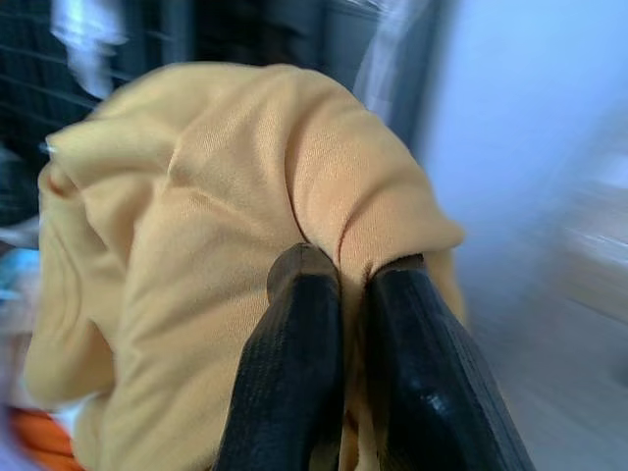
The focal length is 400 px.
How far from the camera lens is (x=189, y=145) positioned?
117 mm

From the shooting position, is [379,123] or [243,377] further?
[379,123]

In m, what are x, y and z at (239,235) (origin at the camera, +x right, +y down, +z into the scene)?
(-0.020, 0.002, 0.108)

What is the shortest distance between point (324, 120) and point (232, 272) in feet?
0.157

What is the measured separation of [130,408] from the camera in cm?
10.6

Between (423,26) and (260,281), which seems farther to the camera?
(423,26)

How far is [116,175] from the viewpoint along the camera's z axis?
0.142 meters

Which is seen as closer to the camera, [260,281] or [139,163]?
[260,281]

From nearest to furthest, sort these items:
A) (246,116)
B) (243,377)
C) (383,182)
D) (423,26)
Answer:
(243,377) < (383,182) < (246,116) < (423,26)

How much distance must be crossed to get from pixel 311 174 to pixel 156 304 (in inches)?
2.21

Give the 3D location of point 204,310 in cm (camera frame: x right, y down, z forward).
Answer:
(-2.9, 2.2, 10.5)

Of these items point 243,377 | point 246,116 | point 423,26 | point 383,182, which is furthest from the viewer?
point 423,26

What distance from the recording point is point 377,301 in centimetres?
7.1

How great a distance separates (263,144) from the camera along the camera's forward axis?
112 mm

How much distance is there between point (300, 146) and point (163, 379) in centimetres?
7.1

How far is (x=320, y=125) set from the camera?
108 mm

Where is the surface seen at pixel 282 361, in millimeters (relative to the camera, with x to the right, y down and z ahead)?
(-5, 20, 61)

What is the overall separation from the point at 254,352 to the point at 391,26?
0.731 metres

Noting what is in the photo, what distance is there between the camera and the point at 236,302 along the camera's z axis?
0.338ft

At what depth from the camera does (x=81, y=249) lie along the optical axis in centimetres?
16.0

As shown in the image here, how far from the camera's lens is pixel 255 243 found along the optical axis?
0.349ft

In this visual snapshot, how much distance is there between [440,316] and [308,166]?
5.5 centimetres

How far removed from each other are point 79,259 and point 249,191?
9.5 cm
